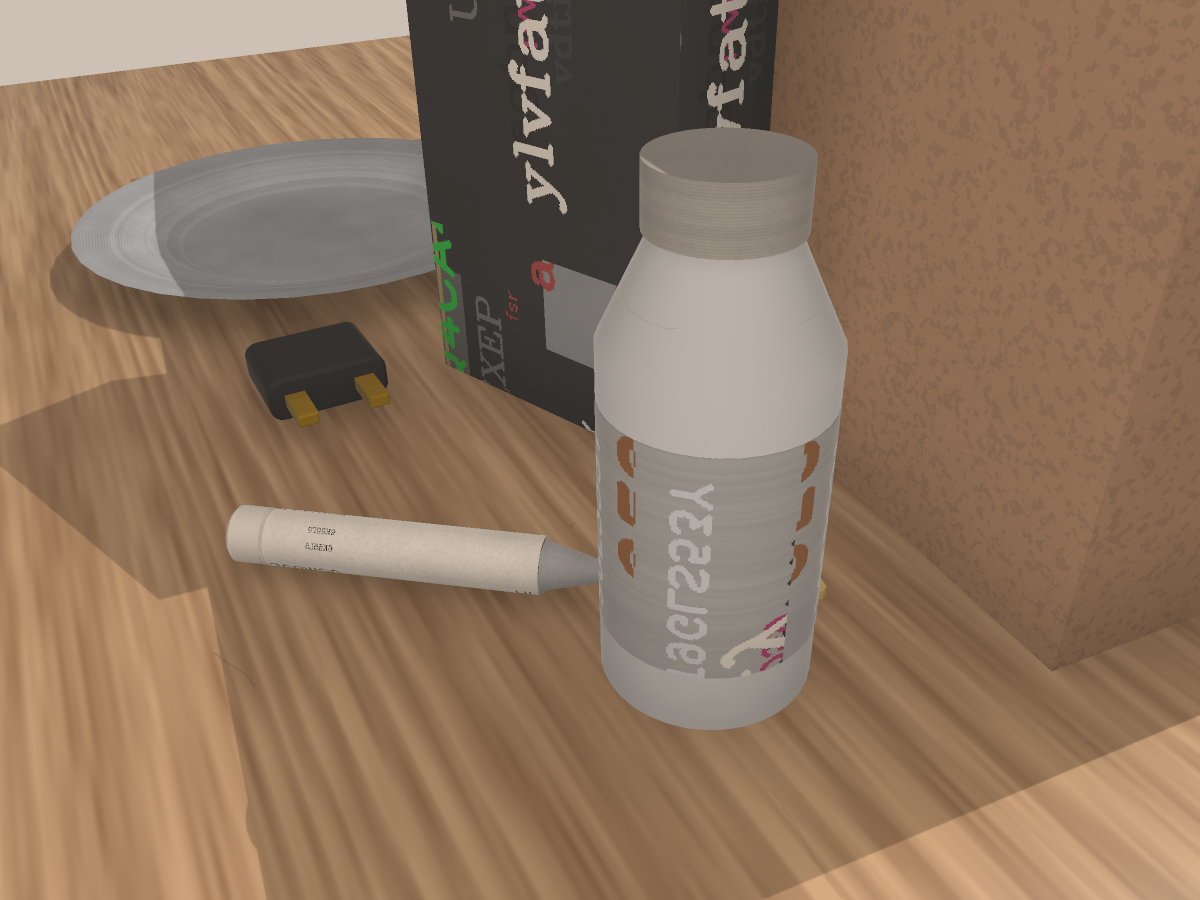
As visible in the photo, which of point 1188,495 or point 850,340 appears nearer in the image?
point 1188,495

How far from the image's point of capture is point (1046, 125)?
0.202 metres

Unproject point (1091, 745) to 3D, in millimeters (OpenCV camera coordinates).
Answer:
(100, 60, 218)

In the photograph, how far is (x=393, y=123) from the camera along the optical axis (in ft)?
1.973

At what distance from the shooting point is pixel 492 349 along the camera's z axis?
1.109 ft

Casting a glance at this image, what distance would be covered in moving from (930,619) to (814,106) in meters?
0.130

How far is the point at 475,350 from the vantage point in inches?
13.57

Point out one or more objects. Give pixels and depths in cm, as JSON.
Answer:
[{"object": "marker", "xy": [406, 550], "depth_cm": 25.7}, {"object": "charger", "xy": [317, 372], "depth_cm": 32.9}]

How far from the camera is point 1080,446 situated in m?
0.213

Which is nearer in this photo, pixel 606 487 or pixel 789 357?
pixel 789 357

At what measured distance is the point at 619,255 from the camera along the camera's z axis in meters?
0.283

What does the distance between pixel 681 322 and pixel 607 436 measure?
0.030 m

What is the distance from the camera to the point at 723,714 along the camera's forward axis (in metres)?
0.221

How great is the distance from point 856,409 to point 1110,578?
0.261ft

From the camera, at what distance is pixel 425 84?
306 mm

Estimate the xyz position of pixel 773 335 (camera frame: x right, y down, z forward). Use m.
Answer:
(0.029, -0.019, 0.180)

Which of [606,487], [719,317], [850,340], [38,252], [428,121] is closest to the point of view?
[719,317]

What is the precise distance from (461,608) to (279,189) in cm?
31.0
